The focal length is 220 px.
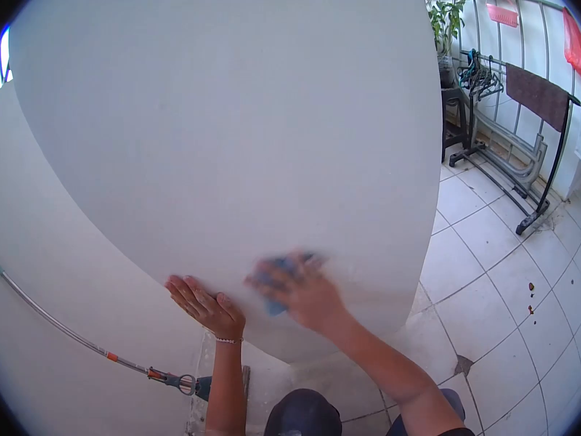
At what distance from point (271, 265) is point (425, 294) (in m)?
0.76

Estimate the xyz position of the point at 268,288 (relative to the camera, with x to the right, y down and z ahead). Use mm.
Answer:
(-32, 103, 313)

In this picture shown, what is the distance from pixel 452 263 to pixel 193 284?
3.207 ft

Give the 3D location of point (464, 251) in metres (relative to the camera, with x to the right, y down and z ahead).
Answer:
(0.784, 0.154, 0.775)

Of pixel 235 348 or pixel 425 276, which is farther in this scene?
pixel 425 276

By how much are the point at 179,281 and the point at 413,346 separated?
0.78m

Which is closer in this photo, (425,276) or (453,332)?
(453,332)

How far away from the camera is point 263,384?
0.78 meters

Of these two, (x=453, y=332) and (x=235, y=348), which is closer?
(x=235, y=348)

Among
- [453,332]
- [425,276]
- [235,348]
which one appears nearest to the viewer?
[235,348]

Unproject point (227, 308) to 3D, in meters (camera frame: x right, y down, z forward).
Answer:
(-0.103, 0.147, 0.332)

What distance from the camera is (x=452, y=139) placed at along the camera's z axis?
3.649ft

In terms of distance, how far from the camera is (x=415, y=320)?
68.5cm

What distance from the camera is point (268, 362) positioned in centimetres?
84.0

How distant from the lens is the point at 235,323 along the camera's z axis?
345 mm

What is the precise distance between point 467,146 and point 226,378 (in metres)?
1.85

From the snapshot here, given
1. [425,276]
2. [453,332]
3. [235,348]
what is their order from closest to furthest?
1. [235,348]
2. [453,332]
3. [425,276]

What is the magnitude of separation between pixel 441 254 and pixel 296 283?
2.763ft

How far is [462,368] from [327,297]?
68.5cm

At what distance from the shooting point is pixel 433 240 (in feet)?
2.94

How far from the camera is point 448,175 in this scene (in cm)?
112.3

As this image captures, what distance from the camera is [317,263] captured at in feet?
0.99

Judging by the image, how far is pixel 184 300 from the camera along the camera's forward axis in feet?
1.01
